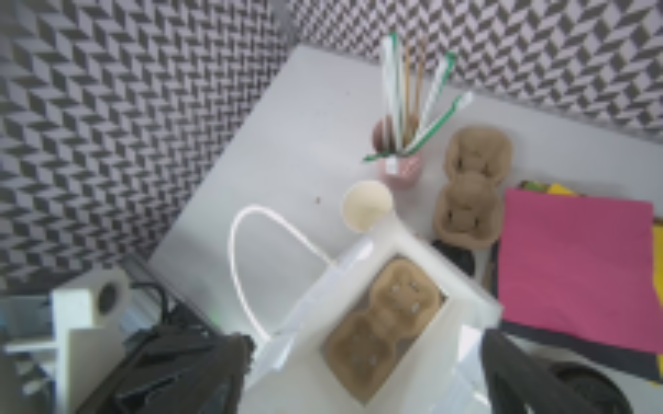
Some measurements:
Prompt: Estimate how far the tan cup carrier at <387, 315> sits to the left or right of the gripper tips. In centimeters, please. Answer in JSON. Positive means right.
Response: {"right_cm": 6.4}

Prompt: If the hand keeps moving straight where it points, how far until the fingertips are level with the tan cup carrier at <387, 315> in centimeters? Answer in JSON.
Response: {"estimate_cm": 22.3}

